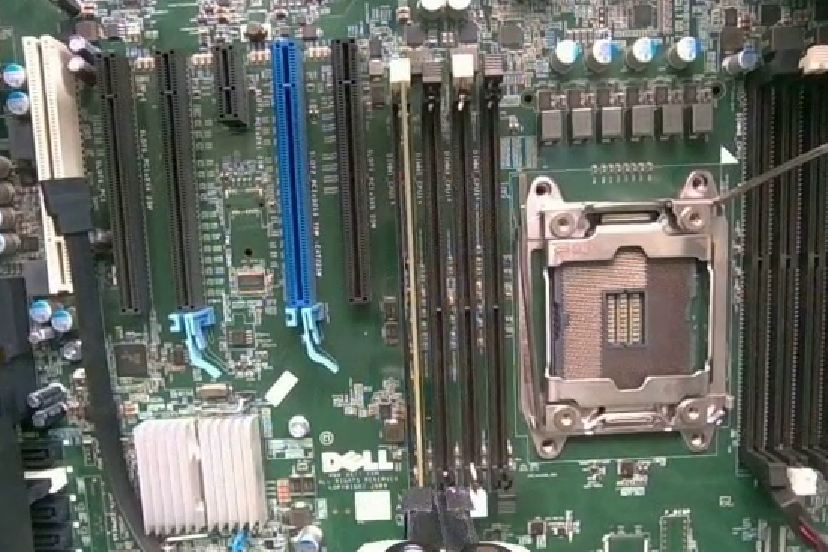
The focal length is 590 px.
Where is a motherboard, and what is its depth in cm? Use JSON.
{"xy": [416, 245], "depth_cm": 21.2}
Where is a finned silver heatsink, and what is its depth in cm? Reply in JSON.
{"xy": [198, 462], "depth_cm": 21.7}
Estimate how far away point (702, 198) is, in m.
0.211
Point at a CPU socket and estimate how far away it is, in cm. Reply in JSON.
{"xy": [632, 282], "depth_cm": 21.3}
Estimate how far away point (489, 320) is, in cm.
21.5
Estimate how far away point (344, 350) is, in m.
0.219
